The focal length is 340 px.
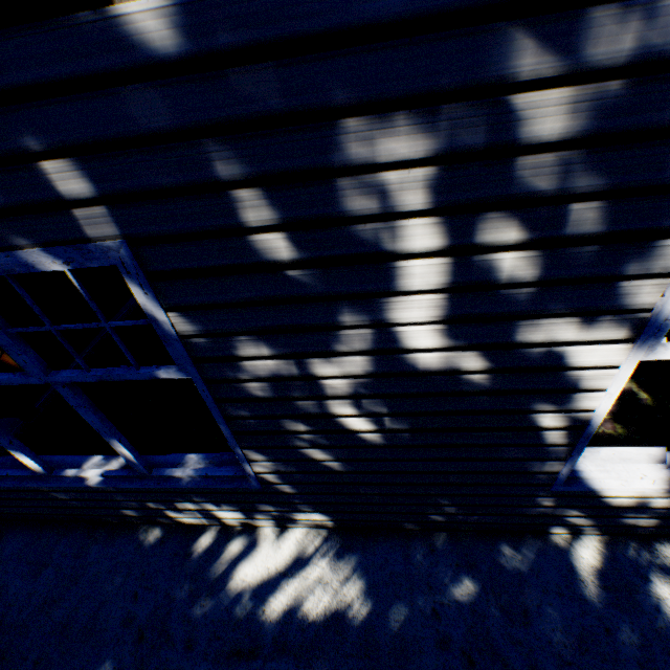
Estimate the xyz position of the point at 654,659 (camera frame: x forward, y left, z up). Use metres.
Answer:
(2.22, -2.12, -2.15)

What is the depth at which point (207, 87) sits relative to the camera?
3.30ft

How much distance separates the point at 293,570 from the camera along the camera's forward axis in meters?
2.88

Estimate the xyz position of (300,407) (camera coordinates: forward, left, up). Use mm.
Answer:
(1969, 200, -428)

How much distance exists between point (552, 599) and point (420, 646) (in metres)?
1.06

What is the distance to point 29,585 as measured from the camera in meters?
3.05

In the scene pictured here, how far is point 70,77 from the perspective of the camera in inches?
39.9

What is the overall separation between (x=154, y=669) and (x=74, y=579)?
3.88 ft

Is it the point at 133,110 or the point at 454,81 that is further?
the point at 133,110

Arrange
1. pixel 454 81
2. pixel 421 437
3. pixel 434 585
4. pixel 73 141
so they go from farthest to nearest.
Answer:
pixel 434 585 → pixel 421 437 → pixel 73 141 → pixel 454 81

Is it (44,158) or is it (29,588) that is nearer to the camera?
(44,158)

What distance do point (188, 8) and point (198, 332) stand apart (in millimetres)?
1172

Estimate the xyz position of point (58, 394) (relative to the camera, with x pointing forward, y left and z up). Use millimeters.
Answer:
(5008, 4139, -884)

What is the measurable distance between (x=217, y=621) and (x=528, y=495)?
2.61 meters

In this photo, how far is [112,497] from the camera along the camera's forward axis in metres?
2.99

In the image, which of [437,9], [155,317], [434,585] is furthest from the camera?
[434,585]

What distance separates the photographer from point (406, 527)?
9.69 feet

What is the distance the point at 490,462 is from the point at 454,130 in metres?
1.98

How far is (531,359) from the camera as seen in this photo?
1.61m

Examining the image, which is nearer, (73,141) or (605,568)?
(73,141)

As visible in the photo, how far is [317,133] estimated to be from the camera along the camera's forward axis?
1.06m

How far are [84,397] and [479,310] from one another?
2.42m

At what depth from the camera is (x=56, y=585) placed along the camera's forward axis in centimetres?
302
